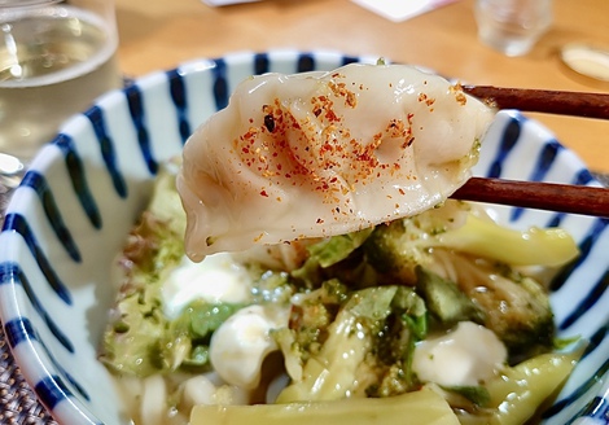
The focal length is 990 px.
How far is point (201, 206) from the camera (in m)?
0.25
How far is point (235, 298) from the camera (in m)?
0.29
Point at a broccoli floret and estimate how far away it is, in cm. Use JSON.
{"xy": [511, 307], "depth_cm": 27.8}
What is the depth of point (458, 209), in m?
0.28
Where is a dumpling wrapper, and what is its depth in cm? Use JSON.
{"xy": [325, 154], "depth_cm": 23.6}
